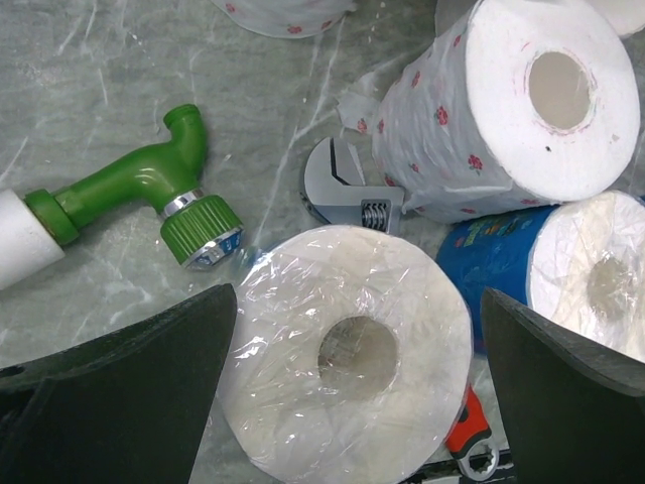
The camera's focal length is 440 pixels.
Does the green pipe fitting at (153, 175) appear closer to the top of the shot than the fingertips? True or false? True
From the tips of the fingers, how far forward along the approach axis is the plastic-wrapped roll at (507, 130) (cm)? Around 8.6 centimetres
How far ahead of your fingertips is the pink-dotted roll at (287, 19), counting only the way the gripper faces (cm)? Around 18.7 centimetres
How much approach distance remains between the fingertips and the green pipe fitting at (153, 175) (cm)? Around 8.6 centimetres
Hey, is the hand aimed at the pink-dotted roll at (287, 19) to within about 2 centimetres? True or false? False
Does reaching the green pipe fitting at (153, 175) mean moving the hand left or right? Left
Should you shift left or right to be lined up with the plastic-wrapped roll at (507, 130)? Right
